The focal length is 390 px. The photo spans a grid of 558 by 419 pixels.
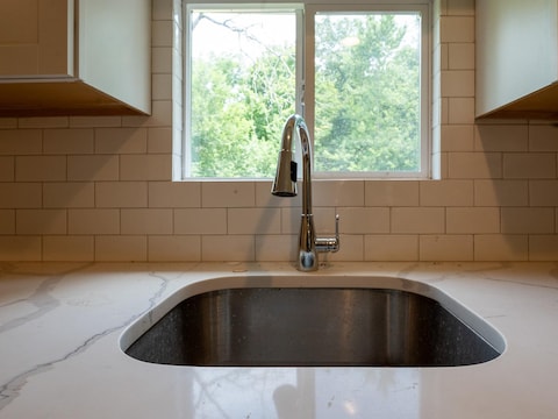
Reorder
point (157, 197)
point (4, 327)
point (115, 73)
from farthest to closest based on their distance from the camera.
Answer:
point (157, 197), point (115, 73), point (4, 327)

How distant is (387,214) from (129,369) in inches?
34.9

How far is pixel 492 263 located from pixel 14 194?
4.85 ft

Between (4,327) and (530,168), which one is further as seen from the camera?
(530,168)

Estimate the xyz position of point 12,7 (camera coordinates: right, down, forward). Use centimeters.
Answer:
(-56, -42, 84)

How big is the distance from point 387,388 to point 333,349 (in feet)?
2.00

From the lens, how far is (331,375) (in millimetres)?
455

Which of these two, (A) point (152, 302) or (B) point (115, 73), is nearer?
(A) point (152, 302)

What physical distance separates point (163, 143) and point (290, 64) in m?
0.49

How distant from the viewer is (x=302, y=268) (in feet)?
3.49

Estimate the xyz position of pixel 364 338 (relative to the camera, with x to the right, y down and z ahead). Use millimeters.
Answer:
(226, 339, 1009)

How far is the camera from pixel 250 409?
1.28 ft

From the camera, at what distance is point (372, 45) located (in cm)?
128

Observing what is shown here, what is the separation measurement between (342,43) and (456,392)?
1.15 metres

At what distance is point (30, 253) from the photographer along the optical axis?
1.24 metres

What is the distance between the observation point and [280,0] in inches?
50.3

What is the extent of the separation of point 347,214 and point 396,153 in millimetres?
290

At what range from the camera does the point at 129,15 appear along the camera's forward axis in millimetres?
1077

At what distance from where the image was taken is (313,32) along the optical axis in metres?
1.28

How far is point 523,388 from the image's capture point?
16.4 inches

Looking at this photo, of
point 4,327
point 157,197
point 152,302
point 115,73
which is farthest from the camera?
point 157,197

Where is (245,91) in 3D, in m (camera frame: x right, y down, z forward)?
(-0.11, -0.40, 1.32)
